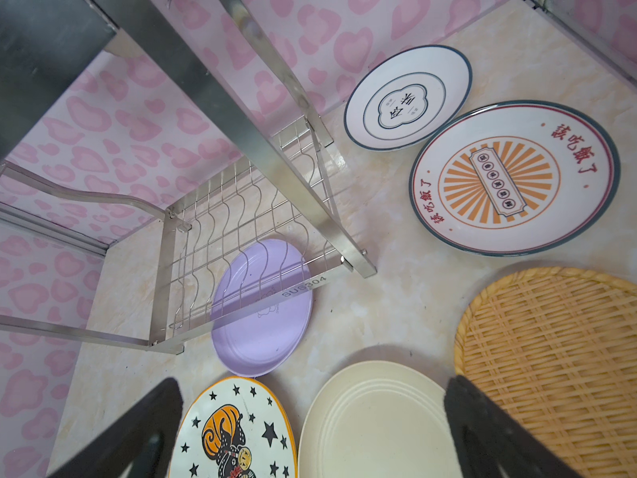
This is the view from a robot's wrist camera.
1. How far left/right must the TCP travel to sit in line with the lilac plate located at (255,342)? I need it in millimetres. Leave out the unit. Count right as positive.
-82
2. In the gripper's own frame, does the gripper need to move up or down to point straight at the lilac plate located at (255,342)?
down
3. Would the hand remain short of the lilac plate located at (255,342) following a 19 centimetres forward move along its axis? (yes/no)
yes
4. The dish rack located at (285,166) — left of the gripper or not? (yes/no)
yes
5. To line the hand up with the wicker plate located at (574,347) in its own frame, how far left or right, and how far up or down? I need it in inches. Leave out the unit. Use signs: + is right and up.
[9.4, -3.9]
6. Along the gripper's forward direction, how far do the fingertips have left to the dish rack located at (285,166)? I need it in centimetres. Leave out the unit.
10.6
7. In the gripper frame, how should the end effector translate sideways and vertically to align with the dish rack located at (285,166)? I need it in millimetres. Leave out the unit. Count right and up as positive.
[-14, 51]
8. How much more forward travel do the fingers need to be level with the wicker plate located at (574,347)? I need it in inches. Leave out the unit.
4.3
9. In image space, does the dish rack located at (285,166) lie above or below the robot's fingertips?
above
